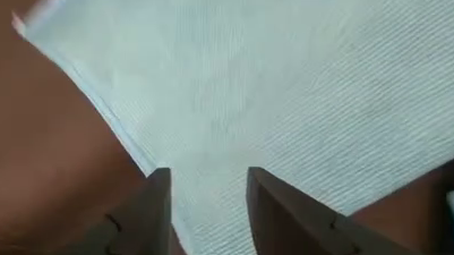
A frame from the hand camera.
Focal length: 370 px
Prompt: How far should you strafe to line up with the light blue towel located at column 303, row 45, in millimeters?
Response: 45 mm to the right to line up with the light blue towel located at column 303, row 45.

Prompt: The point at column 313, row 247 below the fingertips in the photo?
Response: Yes.

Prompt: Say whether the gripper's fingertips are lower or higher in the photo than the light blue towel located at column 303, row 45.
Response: The gripper's fingertips are lower in the photo.

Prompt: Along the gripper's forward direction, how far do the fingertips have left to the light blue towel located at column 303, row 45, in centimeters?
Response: Roughly 6.4 cm.

